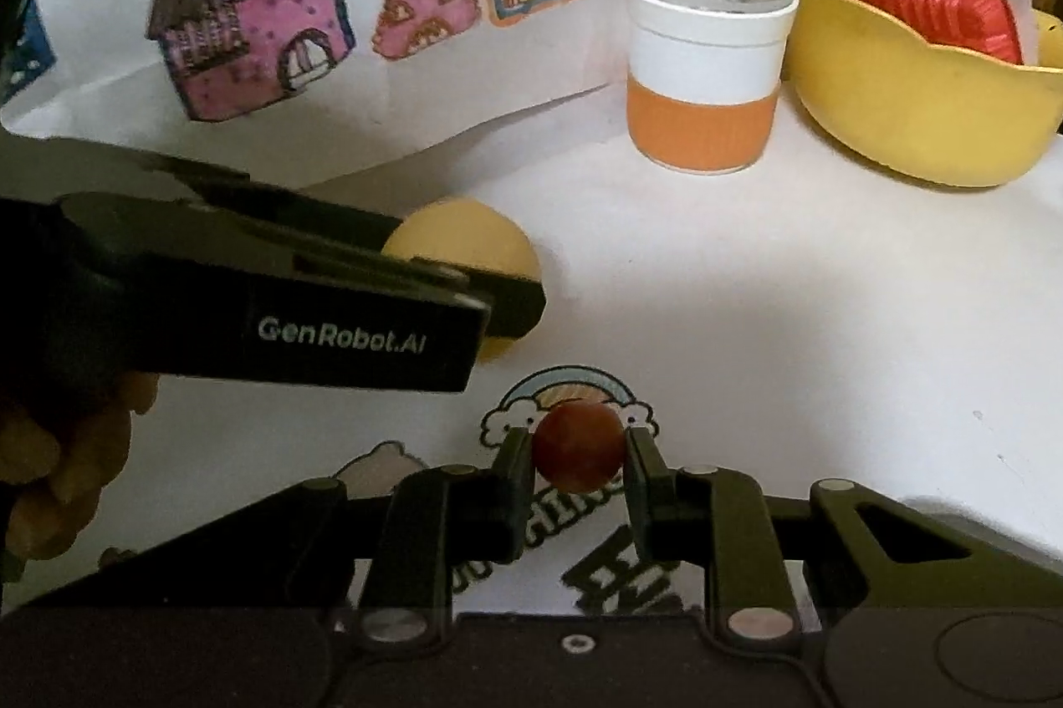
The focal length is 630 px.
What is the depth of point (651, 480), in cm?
10.5
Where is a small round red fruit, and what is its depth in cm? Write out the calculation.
Position in the image: (578, 440)
Edges: (579, 400), (579, 493)
Span in the image = 493 - 400 = 93 px
True span ≈ 2.1 cm
Depth = focal length · true span / span in the image = 630 · 2.1 / 93 = 14.2 cm
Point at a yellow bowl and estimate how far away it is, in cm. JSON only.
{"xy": [949, 116], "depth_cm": 25.7}
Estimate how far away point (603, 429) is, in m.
0.136
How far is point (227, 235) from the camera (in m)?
0.103
